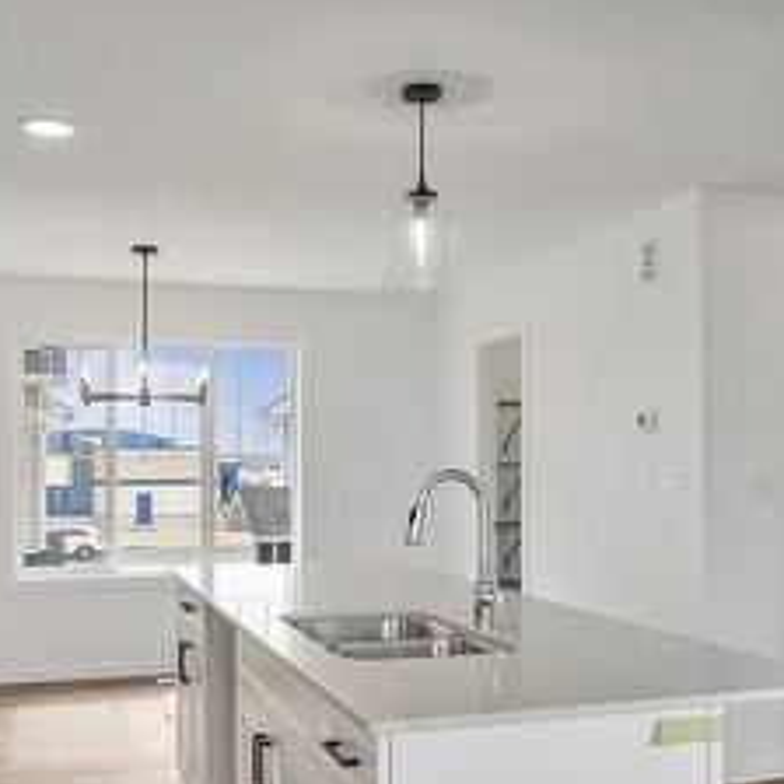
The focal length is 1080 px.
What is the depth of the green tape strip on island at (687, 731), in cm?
187.1
